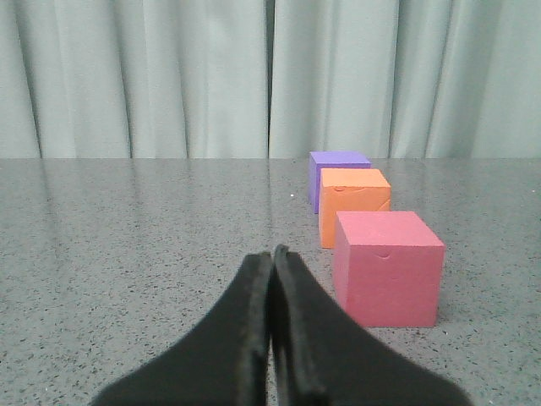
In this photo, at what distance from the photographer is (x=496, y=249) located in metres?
0.388

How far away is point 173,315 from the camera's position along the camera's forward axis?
0.957 ft

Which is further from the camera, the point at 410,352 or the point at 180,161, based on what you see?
the point at 180,161

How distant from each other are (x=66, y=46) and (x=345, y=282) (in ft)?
2.001

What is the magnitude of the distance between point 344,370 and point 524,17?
30.93 inches

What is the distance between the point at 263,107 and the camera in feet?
2.331

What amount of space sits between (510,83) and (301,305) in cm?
76.0

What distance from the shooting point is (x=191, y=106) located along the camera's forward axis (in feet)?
2.356

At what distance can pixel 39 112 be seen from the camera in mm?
706

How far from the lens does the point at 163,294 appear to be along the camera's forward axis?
12.46 inches

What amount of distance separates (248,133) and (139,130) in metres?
0.191

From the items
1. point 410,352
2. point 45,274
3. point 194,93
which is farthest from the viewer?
point 194,93

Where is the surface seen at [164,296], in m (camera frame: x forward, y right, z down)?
(0.314, -0.081, 0.085)

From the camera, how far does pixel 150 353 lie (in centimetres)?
25.5

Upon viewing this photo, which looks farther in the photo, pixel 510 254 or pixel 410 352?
pixel 510 254

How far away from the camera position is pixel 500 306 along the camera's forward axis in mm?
300

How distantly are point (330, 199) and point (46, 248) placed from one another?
0.269 meters

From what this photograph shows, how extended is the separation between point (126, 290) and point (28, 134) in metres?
0.512

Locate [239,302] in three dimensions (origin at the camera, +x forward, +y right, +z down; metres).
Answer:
(0.089, -0.007, 0.025)

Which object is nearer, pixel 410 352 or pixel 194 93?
pixel 410 352

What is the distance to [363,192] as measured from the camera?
37.1cm

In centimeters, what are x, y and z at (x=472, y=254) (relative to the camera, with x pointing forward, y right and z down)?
(37.9, 18.2, 6.3)

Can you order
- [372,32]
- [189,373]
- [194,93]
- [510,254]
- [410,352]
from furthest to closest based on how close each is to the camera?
[194,93]
[372,32]
[510,254]
[410,352]
[189,373]
